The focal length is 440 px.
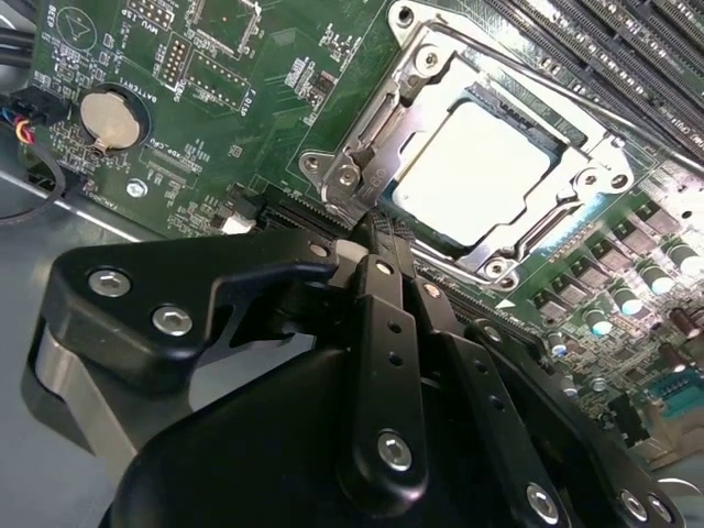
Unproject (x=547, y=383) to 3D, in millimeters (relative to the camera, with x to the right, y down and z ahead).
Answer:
(48, 29, 105)

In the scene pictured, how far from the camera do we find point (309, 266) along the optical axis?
0.339 feet

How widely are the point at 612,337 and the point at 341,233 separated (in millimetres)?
133

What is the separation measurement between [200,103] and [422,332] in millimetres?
107

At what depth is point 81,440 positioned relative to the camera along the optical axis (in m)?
0.076

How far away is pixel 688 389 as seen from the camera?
0.654ft

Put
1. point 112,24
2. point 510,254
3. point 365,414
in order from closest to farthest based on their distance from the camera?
point 365,414, point 112,24, point 510,254

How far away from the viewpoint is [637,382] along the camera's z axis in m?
0.213

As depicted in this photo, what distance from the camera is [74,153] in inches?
6.36

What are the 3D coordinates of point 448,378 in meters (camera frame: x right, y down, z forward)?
(0.021, 0.024, 0.091)

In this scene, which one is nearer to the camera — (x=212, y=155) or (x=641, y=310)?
(x=212, y=155)

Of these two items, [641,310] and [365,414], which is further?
[641,310]

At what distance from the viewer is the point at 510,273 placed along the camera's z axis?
178mm

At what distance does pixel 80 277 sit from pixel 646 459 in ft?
0.817

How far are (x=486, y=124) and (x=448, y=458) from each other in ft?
0.337

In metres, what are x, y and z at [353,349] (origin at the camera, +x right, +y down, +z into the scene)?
(0.001, 0.017, 0.086)

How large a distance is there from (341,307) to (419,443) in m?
0.050

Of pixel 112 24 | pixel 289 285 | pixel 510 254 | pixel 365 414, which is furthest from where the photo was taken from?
pixel 510 254

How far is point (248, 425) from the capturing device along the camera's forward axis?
6.4 cm

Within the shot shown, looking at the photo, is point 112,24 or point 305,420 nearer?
point 305,420

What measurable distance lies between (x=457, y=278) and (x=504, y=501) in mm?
125

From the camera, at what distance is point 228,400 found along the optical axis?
0.220ft

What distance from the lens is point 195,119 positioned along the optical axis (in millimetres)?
151
